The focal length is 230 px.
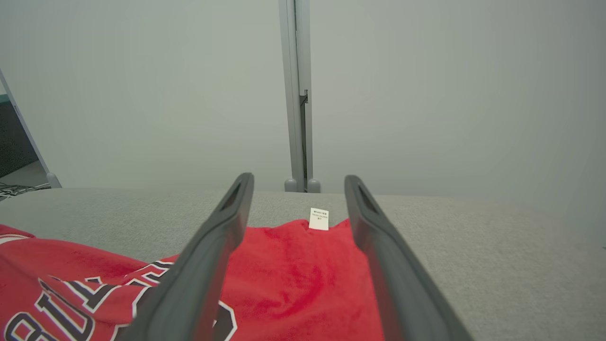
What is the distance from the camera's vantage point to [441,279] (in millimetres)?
225

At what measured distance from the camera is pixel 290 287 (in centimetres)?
21.5

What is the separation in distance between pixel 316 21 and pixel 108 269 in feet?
1.86

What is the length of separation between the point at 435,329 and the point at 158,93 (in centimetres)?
78.0

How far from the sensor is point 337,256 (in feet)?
0.80

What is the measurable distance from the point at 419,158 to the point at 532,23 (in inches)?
14.20

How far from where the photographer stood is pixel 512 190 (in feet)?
1.98

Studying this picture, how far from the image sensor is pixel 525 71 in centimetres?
48.6

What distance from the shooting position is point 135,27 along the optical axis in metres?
0.58

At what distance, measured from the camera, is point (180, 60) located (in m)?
0.60

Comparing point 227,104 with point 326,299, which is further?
point 227,104

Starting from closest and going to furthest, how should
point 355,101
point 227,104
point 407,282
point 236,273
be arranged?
point 407,282 → point 236,273 → point 355,101 → point 227,104

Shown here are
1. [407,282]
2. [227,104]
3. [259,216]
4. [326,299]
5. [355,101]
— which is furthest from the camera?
[227,104]

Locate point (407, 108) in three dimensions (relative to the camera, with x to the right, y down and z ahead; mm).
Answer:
(262, -147, 563)

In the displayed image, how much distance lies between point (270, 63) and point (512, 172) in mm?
685

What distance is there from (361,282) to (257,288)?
0.10 meters

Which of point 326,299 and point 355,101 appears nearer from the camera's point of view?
point 326,299

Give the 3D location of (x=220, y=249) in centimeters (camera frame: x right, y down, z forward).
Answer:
(-2.5, 2.5, 7.1)

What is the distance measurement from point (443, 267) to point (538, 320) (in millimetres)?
81

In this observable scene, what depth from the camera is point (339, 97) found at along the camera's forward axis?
22.82 inches

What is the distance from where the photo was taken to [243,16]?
1.754 ft

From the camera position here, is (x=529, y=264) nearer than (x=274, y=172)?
Yes

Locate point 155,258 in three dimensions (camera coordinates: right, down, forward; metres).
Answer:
(-0.168, 0.106, 0.265)
